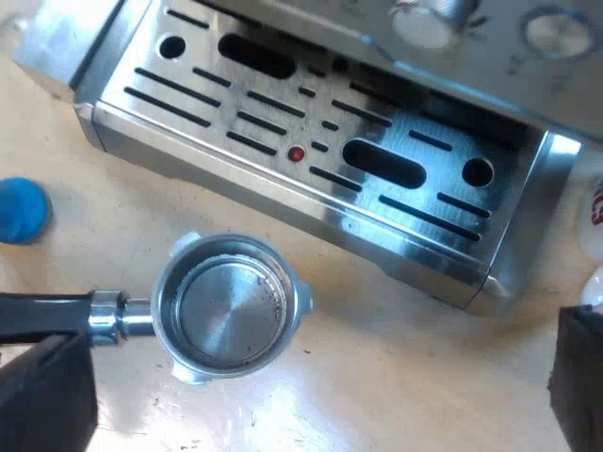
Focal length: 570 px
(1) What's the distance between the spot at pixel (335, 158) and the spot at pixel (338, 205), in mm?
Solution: 32 millimeters
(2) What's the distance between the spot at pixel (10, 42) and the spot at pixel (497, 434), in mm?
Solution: 470 millimeters
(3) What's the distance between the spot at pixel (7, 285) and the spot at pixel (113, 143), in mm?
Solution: 132 millimeters
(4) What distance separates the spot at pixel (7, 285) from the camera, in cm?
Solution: 42.7 centimeters
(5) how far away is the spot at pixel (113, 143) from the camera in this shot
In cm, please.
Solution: 41.3 centimeters
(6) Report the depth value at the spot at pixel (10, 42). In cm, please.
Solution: 46.6 centimeters
